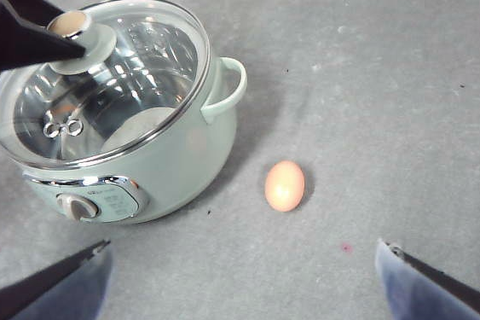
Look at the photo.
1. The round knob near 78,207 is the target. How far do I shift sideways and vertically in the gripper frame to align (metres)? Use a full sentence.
The gripper should go 0.170 metres to the left and 0.091 metres down.
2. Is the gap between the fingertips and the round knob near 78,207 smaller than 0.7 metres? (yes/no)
Yes.
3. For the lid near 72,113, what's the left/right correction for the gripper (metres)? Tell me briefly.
Something like 0.222 metres to the left.
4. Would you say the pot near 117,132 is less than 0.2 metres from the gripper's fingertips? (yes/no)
No.
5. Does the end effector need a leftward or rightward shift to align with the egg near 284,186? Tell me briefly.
I'm going with right.
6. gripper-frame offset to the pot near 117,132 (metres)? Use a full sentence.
Go 0.178 metres to the left, 0.057 metres down and 0.376 metres forward.
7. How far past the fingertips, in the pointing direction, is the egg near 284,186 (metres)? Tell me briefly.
It's 0.259 metres.
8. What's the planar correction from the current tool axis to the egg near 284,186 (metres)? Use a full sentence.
Move the gripper 0.033 metres to the right and 0.084 metres down.
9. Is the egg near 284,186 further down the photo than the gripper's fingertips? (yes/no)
No.
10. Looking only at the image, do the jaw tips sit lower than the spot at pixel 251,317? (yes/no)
No.
